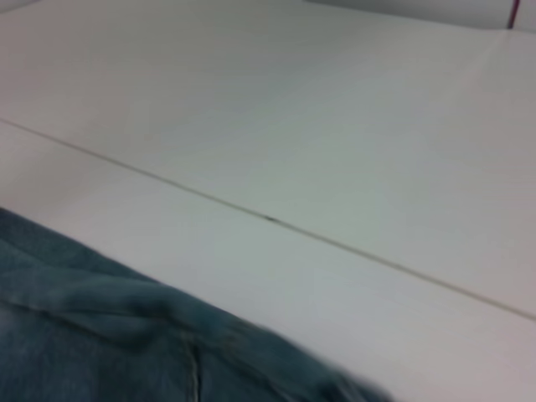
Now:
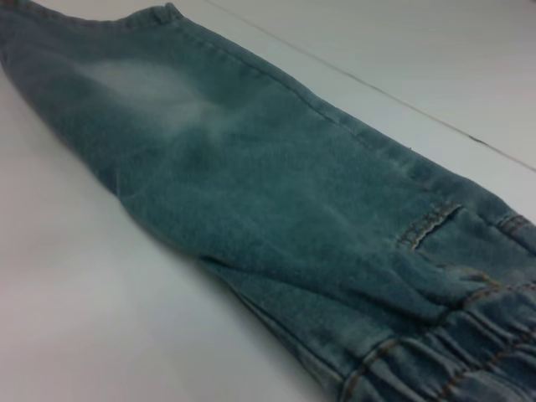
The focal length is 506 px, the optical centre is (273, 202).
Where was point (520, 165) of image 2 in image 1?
[312, 244]
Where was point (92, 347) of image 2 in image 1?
out of view
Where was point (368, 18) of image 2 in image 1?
[163, 85]
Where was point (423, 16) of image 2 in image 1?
[218, 64]
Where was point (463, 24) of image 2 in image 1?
[257, 63]
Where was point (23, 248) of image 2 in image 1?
out of view
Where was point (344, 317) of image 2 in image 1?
out of view
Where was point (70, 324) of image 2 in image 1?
out of view
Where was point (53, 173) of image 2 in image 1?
out of view
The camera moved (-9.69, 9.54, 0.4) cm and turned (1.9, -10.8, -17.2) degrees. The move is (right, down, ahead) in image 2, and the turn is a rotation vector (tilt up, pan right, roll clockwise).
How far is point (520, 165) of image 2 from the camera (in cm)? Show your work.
Match in image 1: (312, 244)
Lens distortion: small
Without the rotation = (312, 244) rotated by (-1.9, 10.8, 17.2) degrees = (392, 287)
Disparity in x = 392 − 520 = -128 px
Pixels from centre = 392 − 273 = 119 px
Depth = (focal length × move right − pixels from centre × move ahead) / disparity = (506 × (-9.69) − 119 × 0.4) / (-128) = (-4903.14 − 47.6) / (-128) = -4950.74 / (-128) = 38.7 cm
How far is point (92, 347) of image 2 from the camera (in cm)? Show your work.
Match in image 1: out of view, so can't triangulate
Estimated depth ≈ 22.2 cm
